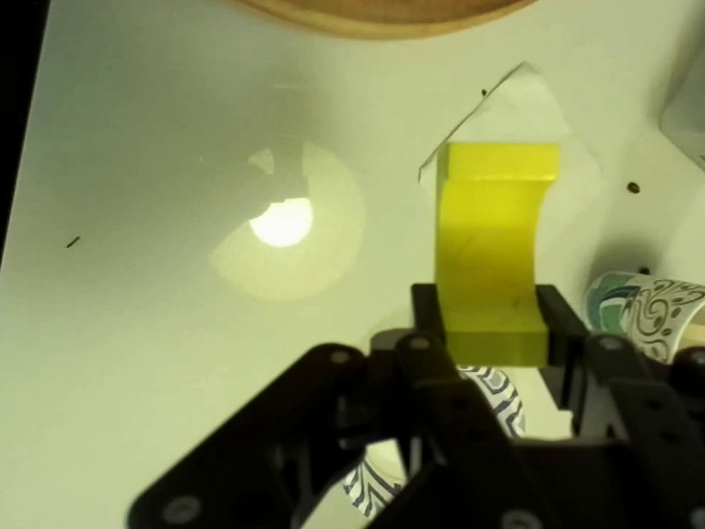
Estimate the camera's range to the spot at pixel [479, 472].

The depth is 7.8 centimeters.

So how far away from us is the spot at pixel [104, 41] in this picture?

Around 32.2 centimeters.

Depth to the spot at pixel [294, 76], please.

Maybe 35.1 centimeters.

